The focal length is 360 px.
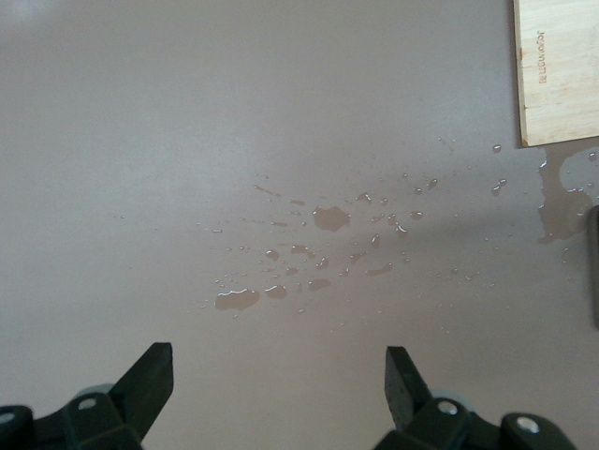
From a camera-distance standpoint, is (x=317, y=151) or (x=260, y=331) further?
(x=260, y=331)

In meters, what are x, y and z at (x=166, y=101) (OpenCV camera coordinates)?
(-0.204, -0.190, 0.541)

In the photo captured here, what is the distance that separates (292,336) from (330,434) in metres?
0.19

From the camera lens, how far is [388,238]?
565 mm

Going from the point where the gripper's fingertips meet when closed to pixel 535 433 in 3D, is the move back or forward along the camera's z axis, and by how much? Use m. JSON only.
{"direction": "back", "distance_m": 0.071}

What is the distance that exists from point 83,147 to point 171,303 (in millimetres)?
278

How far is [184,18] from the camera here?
52.2 centimetres

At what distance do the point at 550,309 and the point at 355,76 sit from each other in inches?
18.82

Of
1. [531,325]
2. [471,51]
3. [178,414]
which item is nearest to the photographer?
[471,51]

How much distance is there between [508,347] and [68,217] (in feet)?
2.42

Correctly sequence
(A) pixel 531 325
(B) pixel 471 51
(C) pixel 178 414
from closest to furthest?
(B) pixel 471 51 → (A) pixel 531 325 → (C) pixel 178 414

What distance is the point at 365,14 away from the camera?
515mm

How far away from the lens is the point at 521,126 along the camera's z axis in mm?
525

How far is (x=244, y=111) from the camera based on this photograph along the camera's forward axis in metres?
0.54

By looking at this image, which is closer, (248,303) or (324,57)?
(324,57)

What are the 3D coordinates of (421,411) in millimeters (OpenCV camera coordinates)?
(38, 57, 114)

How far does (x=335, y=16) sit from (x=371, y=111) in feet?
0.47

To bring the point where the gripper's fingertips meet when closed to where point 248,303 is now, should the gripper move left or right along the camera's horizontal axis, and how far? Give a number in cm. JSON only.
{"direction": "left", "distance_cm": 7.7}

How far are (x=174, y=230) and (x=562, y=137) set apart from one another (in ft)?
1.95

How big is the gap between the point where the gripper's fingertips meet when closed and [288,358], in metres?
0.46

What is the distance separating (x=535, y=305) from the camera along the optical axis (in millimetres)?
575

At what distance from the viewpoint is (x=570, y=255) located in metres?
0.56

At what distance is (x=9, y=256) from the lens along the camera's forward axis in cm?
58.5

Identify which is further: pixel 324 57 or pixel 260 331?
pixel 260 331

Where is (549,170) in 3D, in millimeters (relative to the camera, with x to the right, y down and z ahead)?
(372, -88, 541)

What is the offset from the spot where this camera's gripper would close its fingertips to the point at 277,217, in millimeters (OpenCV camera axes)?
(-28, -79, 400)

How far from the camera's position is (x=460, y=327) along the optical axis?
1.917 ft
